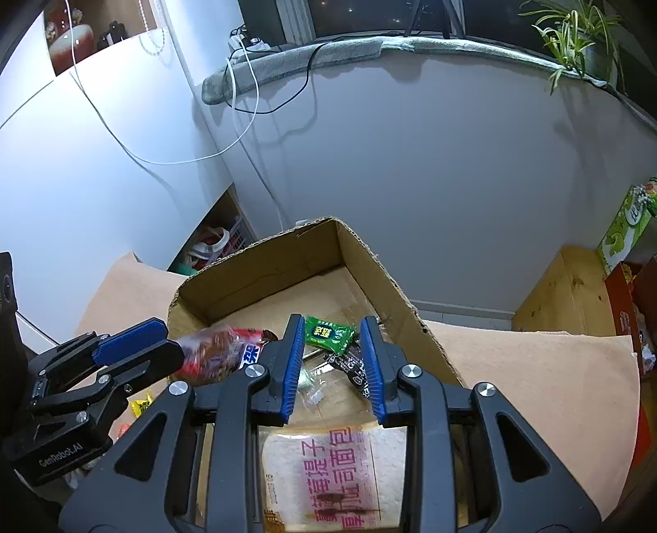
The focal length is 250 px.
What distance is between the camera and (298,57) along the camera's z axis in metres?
0.36

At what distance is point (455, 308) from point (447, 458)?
0.89m

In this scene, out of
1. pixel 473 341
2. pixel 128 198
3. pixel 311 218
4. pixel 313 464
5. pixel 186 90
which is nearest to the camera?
pixel 313 464

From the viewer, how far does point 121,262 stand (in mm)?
356

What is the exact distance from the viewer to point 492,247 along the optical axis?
1.878ft

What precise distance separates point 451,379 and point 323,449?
8.2 cm

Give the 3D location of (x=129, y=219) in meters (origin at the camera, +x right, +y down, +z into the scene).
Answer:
(-0.411, -0.081, 0.393)

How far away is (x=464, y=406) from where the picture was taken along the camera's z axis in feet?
0.21

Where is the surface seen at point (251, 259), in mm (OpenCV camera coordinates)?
(-68, 0, 211)

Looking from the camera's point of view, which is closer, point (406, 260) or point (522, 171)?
point (522, 171)

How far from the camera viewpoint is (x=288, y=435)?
0.12 metres

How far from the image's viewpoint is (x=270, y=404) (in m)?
0.07

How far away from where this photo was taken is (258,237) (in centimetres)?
87.0

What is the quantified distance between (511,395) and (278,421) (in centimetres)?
18.9

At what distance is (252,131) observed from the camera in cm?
53.5

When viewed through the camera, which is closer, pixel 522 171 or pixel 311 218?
pixel 522 171

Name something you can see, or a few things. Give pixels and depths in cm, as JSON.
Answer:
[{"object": "bread package", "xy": [329, 472], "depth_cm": 10.3}, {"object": "green candy packet", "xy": [329, 334], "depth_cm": 19.8}, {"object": "dark wrapped bar", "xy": [353, 365], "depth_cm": 17.8}]

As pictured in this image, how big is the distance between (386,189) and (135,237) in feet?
1.86
